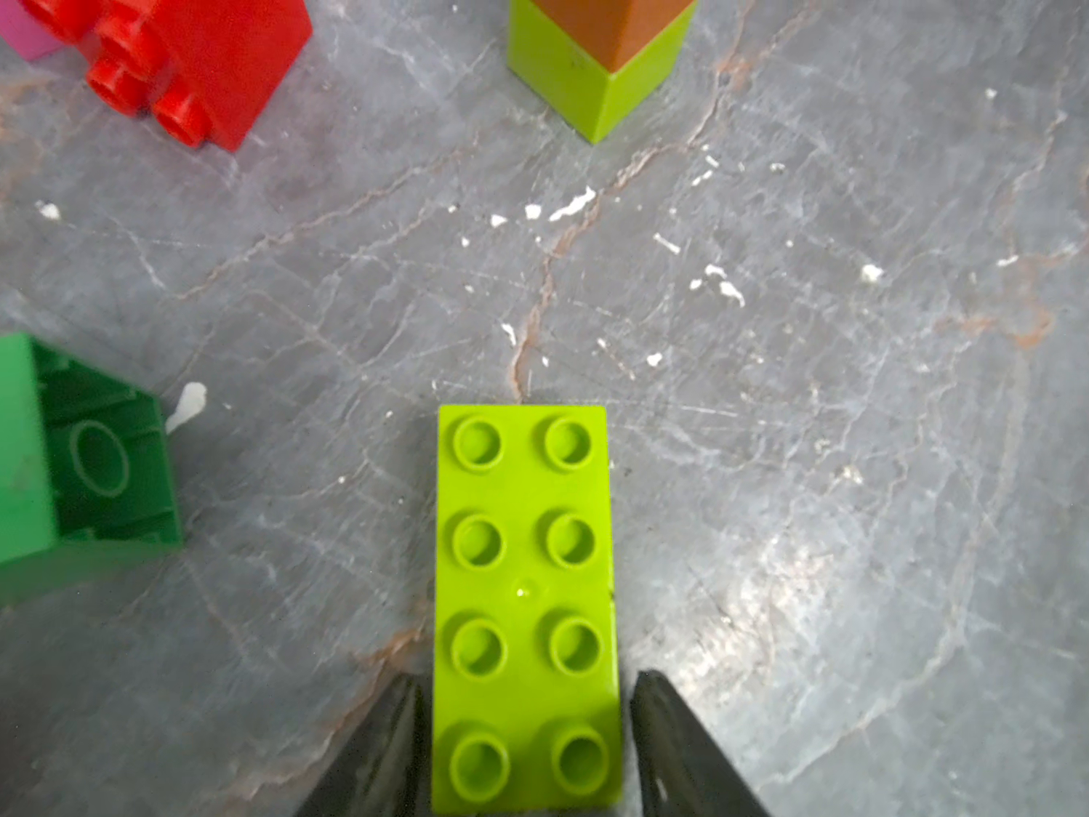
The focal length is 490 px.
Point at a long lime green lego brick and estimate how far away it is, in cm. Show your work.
Pixel: (528, 713)
Opposite edges: (435, 610), (614, 610)
Span in pixels = 614 - 435 = 179 px
Actual span: about 3.1 cm
Depth = focal length * actual span / span in pixels = 490 * 3.1 / 179 = 8.5 cm
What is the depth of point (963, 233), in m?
0.130
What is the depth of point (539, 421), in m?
0.091
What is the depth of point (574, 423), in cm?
9.0
